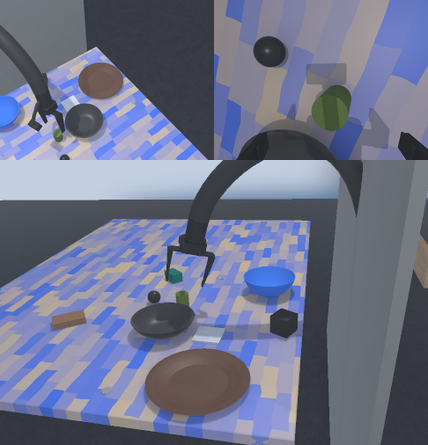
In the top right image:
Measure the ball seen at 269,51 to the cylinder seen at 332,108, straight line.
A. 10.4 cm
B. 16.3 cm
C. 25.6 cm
A.
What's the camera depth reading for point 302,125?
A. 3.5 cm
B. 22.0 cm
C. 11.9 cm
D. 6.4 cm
B.
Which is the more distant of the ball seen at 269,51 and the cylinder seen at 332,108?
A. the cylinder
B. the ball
B.
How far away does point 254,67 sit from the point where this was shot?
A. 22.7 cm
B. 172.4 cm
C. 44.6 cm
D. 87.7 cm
A.
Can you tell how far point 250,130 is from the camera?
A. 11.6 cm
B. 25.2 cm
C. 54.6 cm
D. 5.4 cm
B.
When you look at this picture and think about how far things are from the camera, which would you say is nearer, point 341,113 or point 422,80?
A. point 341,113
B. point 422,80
A.
